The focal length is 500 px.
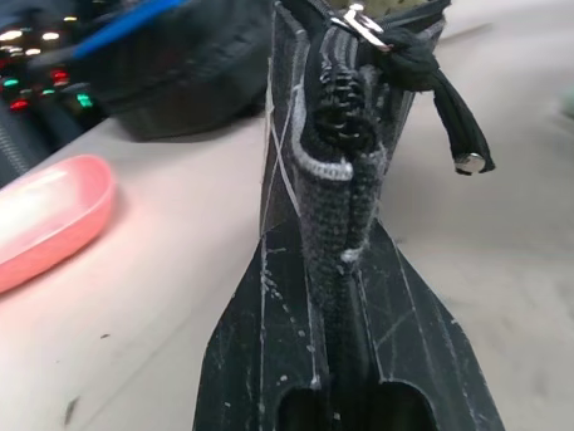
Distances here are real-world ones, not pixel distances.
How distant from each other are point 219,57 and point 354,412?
378 mm

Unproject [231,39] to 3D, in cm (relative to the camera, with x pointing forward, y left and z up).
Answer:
(40.6, 4.6, 14.6)

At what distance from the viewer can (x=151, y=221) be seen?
371 mm

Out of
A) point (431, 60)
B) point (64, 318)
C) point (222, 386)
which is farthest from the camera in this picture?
point (64, 318)

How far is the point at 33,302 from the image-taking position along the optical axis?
336 millimetres

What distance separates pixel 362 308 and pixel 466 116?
4.9 centimetres

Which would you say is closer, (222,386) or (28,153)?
(222,386)

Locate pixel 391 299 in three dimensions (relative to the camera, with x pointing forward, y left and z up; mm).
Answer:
(66, -14, -11)

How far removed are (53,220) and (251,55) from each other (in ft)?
0.710

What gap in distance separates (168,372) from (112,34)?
310 mm

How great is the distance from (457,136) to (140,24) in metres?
0.360

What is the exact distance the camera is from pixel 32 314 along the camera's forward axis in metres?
0.323

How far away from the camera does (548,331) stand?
0.581 ft

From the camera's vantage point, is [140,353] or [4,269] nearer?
[140,353]

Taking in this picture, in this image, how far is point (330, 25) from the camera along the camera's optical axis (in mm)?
80

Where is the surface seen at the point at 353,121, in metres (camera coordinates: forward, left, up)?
(0.064, -0.008, 0.012)

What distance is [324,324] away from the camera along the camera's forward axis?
0.066 metres

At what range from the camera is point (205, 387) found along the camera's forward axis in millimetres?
61

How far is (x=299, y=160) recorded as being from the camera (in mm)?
64

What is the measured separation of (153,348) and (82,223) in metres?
0.135

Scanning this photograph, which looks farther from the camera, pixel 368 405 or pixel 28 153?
pixel 28 153

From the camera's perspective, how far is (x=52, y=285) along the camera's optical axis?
0.344 m

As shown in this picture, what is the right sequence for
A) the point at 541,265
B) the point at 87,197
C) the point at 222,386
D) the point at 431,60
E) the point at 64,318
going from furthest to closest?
the point at 87,197 → the point at 64,318 → the point at 541,265 → the point at 431,60 → the point at 222,386
